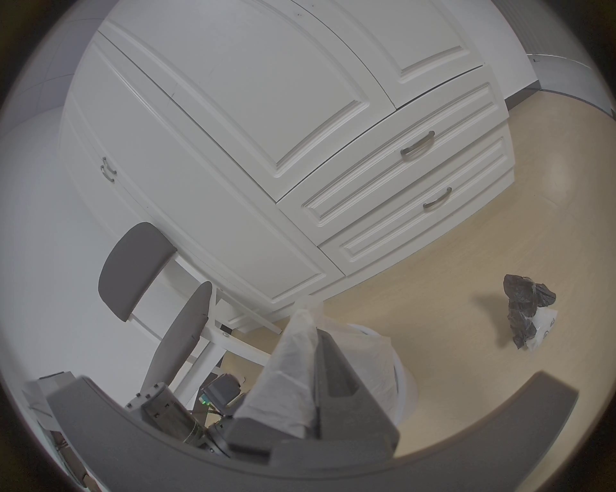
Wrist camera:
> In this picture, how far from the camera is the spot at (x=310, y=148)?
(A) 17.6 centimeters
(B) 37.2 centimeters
B
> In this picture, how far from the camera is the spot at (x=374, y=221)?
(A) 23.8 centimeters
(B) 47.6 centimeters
B
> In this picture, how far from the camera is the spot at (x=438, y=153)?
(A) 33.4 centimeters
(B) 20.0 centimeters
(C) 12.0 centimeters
A
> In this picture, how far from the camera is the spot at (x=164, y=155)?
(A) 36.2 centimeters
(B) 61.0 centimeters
A
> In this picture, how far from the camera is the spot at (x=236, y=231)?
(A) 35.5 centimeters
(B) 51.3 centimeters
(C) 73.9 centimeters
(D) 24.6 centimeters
B
